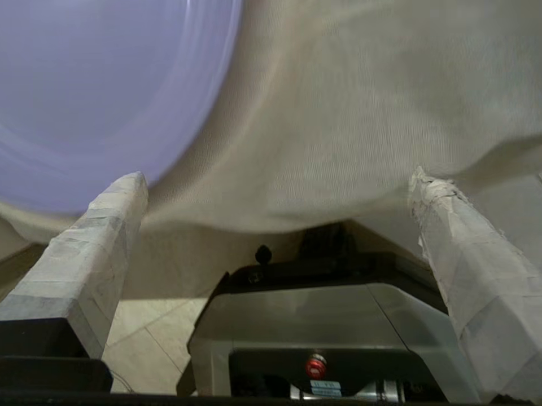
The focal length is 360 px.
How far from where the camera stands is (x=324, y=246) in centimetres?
58.8

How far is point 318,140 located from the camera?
6.19 inches

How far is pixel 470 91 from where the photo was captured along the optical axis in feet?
0.433

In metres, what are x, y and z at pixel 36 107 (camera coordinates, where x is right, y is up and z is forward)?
(-0.118, 0.048, 0.177)

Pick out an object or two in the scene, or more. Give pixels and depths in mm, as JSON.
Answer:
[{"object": "plate", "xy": [47, 96], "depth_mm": 175}]

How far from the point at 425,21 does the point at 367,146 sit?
0.166 ft

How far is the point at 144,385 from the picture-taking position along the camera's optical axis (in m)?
1.086

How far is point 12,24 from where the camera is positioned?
17.4 cm

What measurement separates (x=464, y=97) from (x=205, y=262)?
2.400 ft

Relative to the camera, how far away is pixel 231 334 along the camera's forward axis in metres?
0.515

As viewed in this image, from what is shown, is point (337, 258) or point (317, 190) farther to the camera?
point (337, 258)

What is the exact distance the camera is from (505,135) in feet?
0.460

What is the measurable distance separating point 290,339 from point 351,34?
16.71 inches

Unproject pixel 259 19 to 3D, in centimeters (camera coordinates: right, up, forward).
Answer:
(-0.4, 6.6, 13.1)

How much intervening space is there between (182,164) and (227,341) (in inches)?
16.59

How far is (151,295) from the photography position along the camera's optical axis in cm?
90.9

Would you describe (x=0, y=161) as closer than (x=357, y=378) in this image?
Yes

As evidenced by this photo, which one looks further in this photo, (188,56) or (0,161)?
(0,161)
